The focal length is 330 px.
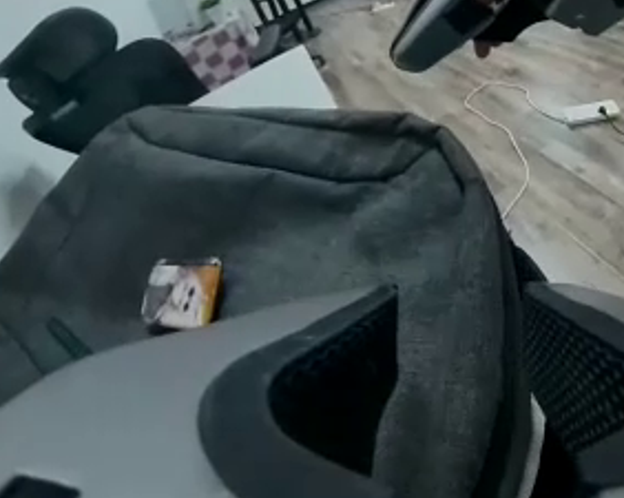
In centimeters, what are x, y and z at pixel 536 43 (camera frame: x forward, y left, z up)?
(133.1, -121.1, 112.7)

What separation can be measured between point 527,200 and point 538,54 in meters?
1.03

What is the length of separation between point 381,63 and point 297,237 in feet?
7.26

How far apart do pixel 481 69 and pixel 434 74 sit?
0.29 metres

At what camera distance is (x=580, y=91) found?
101.9cm

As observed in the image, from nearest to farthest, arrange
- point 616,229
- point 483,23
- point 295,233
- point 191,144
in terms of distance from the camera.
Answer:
point 483,23 < point 295,233 < point 191,144 < point 616,229

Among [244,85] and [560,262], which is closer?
[244,85]

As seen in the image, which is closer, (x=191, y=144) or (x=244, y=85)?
(x=191, y=144)

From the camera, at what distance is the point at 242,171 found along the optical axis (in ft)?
0.82

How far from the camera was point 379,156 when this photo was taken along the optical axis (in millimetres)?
200

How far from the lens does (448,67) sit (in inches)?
63.13

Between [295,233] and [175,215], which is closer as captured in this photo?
[295,233]

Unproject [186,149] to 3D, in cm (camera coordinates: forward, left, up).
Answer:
(29.3, 10.9, 7.7)

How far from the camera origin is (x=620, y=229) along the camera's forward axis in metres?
0.73

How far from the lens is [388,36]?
2240 mm

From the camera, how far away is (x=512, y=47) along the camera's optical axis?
1.42 meters

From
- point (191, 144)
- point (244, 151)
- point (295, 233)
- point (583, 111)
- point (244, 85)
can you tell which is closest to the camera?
point (295, 233)

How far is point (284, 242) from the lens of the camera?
0.712 ft

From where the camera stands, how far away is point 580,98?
1.00 metres

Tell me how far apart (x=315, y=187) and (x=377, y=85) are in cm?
191.5

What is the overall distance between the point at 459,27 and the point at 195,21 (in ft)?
6.01

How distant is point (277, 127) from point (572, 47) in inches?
73.93

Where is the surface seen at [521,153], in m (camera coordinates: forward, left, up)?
(1.067, -0.777, 0.328)
